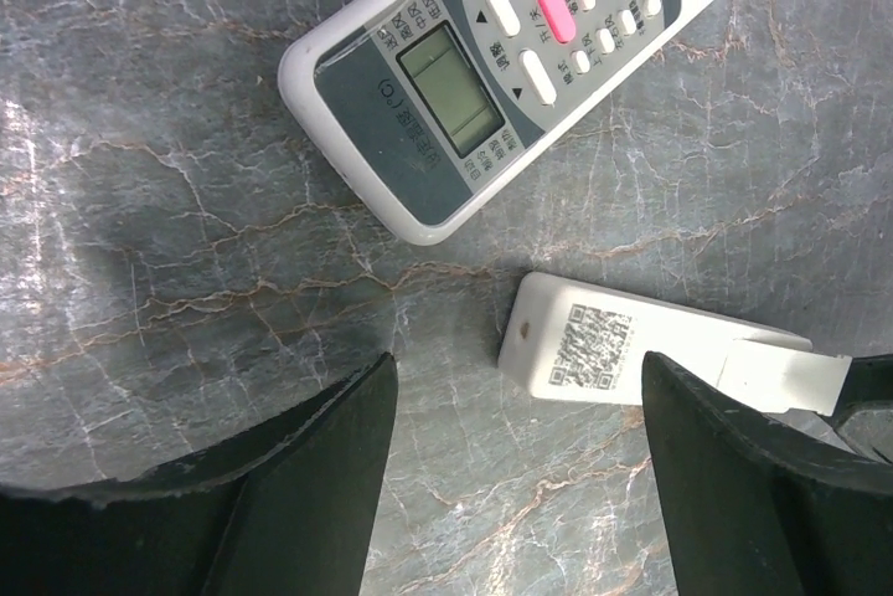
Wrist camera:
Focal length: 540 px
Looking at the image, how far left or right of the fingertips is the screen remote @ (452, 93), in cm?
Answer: 1.5 centimeters to the left.
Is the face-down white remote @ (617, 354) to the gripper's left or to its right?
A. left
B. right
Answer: B
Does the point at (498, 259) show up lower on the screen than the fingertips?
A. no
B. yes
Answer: A
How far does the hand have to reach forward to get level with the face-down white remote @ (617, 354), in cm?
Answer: 1.4 centimeters.
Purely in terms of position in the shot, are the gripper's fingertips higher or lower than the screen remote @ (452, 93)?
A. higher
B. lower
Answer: B
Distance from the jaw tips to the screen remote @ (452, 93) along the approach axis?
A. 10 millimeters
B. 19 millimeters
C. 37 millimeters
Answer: C
